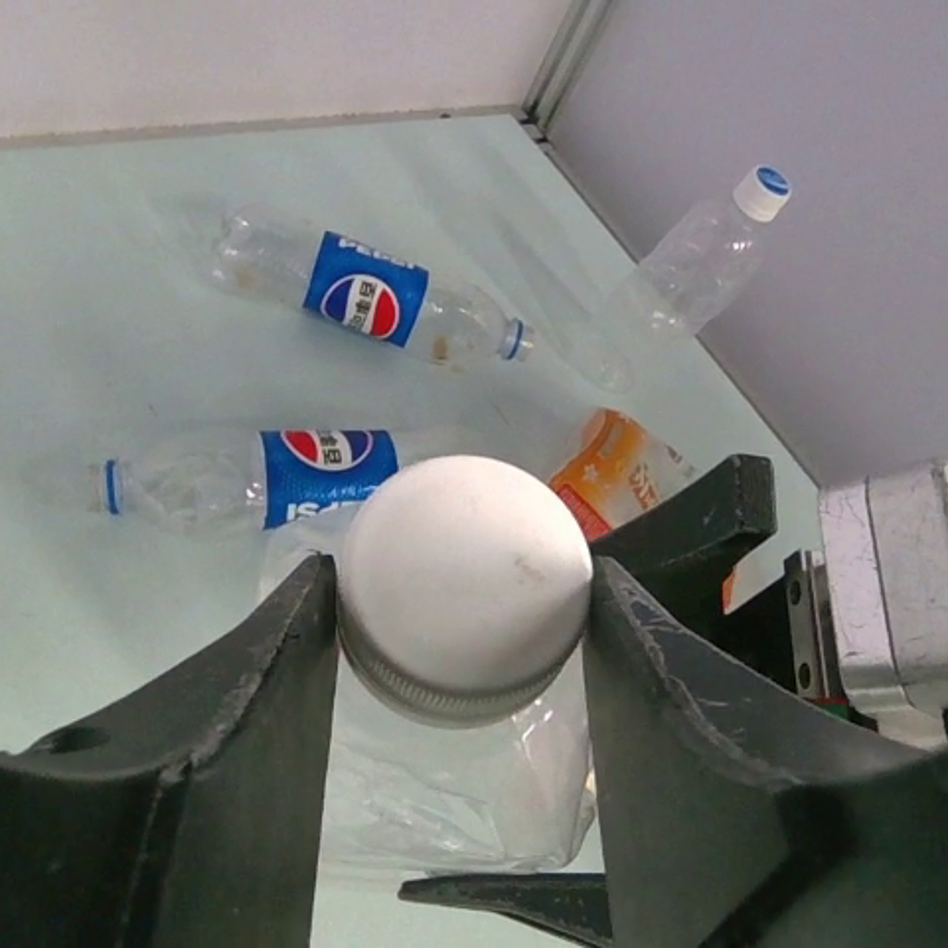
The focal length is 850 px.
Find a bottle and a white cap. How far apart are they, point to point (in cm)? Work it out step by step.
Bottle: at (293, 265), depth ≈ 57.7 cm
White cap: at (467, 557), depth ≈ 12.8 cm
Gap in the image plane ≈ 20.0 cm
Depth gap = 57.7 - 12.8 = 44.9 cm
Straight-line distance = sqrt(gap in the image plane^2 + depth gap^2) = sqrt(20.0^2 + 44.9^2) = 49.2 cm
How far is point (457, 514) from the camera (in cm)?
13.0
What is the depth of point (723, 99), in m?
0.769
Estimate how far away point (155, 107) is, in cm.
65.3
